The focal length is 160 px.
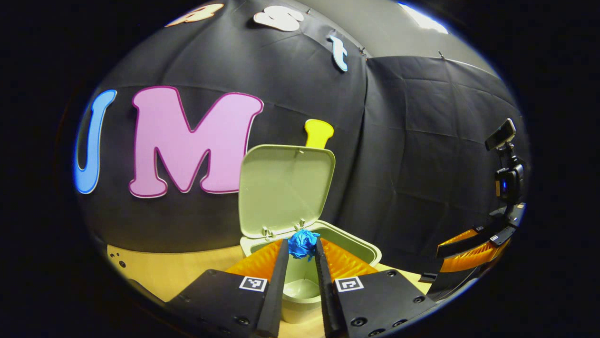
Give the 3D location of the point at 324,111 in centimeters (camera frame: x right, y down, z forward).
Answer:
(9.3, -25.6, 55.0)

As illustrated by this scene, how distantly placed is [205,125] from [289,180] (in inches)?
10.06

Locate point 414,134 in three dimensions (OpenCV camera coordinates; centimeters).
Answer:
(64.1, -22.5, 66.0)

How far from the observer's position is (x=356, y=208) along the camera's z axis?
2.542ft

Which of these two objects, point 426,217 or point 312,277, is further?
point 426,217

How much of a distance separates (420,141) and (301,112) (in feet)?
2.22

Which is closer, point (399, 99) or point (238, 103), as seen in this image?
point (238, 103)

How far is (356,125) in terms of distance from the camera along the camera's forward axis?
2.390ft

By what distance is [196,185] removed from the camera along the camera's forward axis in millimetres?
326

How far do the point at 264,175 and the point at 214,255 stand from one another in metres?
0.47

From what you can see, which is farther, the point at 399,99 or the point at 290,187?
the point at 399,99

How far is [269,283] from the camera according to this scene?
63 mm

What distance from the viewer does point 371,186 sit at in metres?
0.77

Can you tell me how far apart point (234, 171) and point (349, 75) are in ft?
2.43

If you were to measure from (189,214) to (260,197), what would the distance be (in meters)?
0.27

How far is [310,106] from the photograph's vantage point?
0.50m

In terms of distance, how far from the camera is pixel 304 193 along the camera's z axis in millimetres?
304

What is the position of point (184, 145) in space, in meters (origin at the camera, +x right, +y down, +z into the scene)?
(-0.272, -0.065, 0.279)

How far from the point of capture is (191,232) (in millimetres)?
335

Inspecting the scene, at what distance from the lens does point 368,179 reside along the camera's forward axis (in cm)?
77.1

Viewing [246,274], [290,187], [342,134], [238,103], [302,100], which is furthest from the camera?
[342,134]

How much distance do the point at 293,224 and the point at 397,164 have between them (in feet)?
2.34

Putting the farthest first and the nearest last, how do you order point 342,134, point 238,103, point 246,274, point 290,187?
point 342,134 > point 238,103 > point 290,187 > point 246,274
